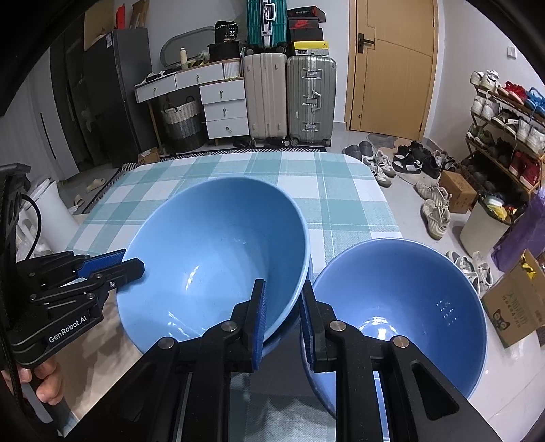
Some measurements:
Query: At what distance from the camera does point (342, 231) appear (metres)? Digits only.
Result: 0.333
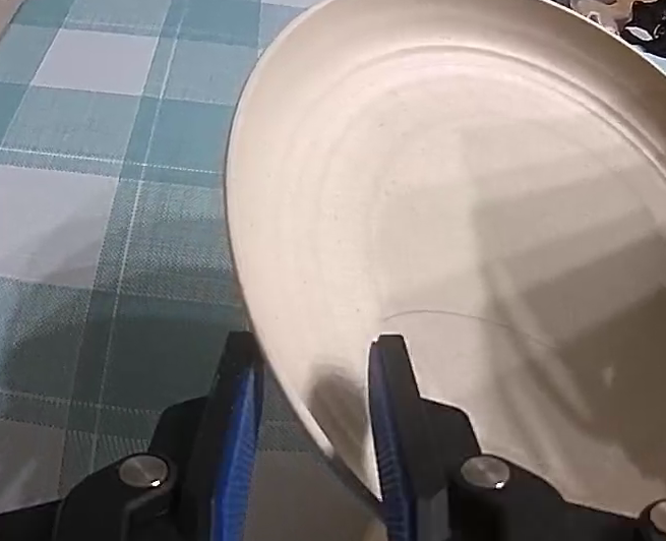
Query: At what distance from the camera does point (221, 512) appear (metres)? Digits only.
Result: 0.079
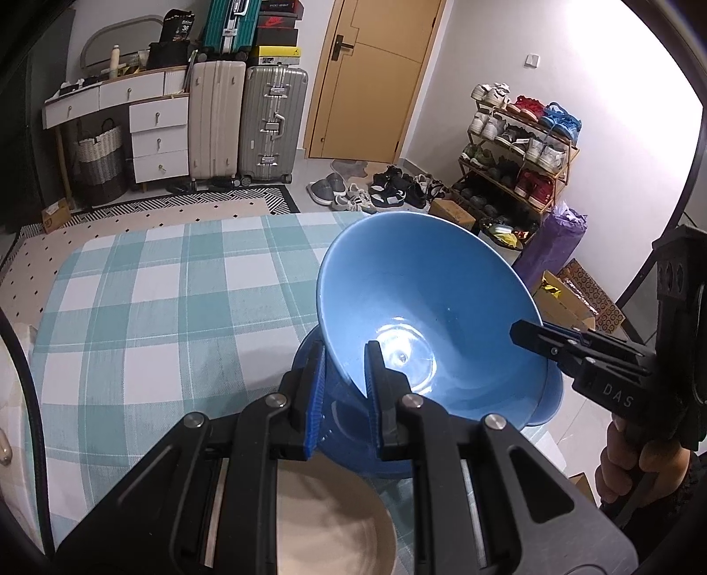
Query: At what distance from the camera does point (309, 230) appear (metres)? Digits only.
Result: 0.633
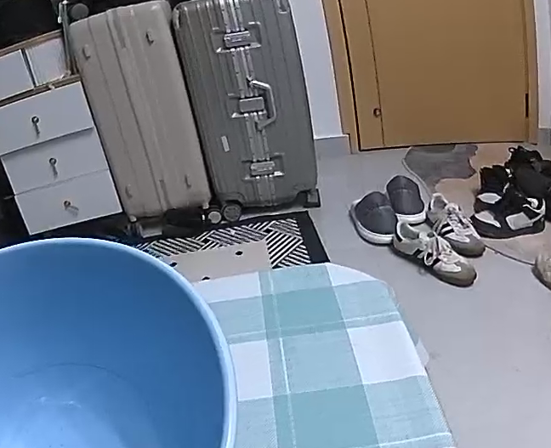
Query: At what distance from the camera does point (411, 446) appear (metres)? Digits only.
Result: 0.379
